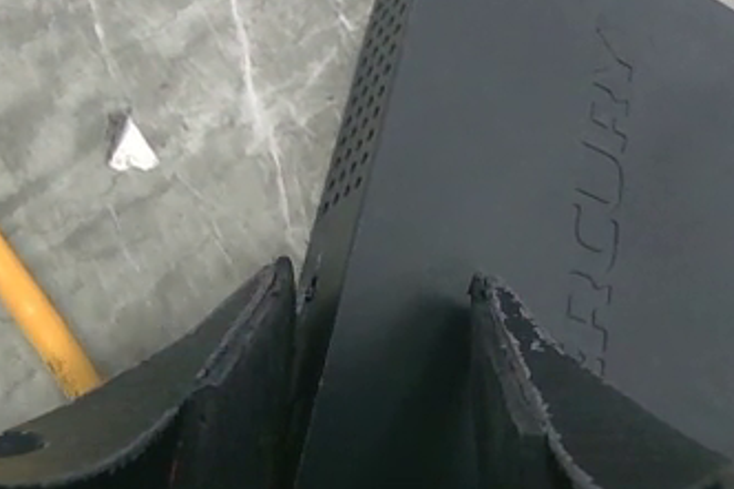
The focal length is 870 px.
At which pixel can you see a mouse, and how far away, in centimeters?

I can't tell, because I don't see any mouse.

